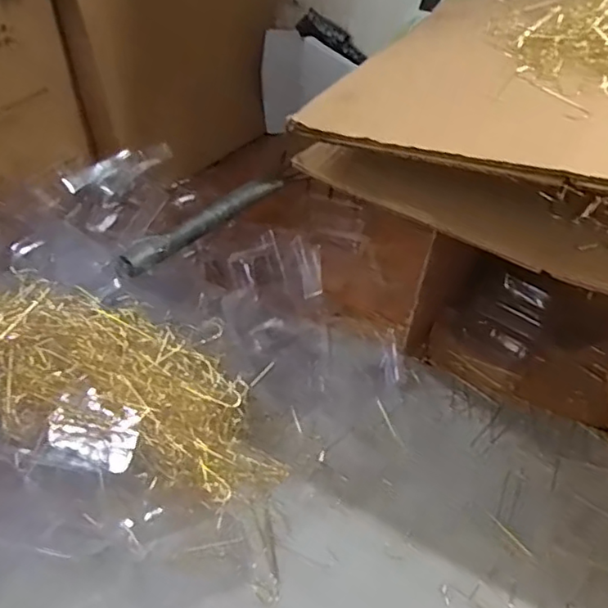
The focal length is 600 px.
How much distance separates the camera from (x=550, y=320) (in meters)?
0.55

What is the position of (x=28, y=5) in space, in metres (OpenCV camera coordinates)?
(-0.266, -0.288, 0.585)

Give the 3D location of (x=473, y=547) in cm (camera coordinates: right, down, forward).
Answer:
(11.6, 16.6, 40.6)

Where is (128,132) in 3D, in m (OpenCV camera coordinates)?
(-0.209, -0.205, 0.722)

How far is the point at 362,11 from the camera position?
79.1 cm

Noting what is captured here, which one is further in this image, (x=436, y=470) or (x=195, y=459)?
(x=436, y=470)

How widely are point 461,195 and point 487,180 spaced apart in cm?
2.3

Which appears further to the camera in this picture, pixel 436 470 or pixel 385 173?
pixel 436 470

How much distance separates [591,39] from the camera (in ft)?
1.26

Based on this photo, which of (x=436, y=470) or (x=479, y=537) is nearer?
(x=479, y=537)

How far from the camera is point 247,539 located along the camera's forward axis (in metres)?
0.41

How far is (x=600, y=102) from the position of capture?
1.108 ft

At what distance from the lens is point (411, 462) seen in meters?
0.46

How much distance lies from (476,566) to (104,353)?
0.29 meters

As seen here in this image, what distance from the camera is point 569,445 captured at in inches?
18.33

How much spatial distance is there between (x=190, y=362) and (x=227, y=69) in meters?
0.48

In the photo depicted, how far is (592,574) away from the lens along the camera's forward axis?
38.9 cm

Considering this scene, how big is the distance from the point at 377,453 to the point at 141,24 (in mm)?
517

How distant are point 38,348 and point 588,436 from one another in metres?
0.42

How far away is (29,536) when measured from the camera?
16.38 inches

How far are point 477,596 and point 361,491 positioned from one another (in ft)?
0.34
